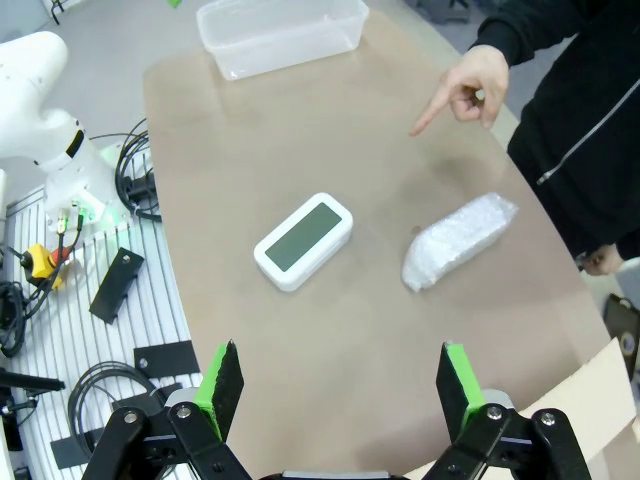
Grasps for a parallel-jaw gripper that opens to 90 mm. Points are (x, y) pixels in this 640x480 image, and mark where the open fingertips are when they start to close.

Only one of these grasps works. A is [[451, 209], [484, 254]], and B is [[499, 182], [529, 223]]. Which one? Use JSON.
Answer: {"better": "A", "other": "misses"}

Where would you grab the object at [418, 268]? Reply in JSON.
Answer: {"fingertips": [[443, 211], [482, 260]]}

